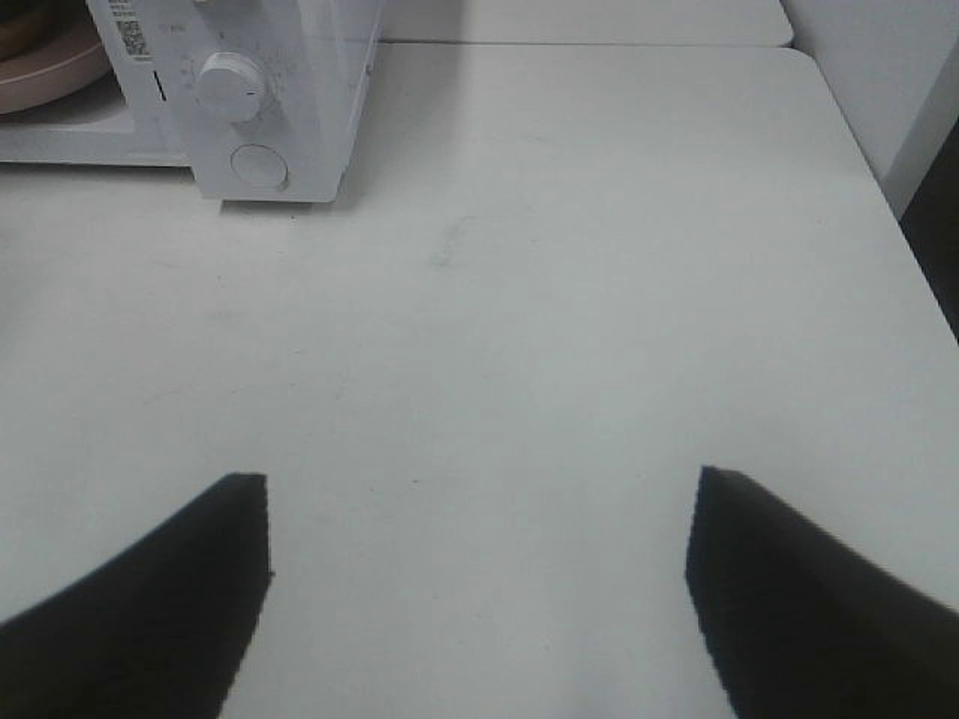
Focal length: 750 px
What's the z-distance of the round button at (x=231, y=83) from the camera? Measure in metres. 0.432
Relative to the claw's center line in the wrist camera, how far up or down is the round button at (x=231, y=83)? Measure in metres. up 0.051
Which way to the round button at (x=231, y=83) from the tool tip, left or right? left
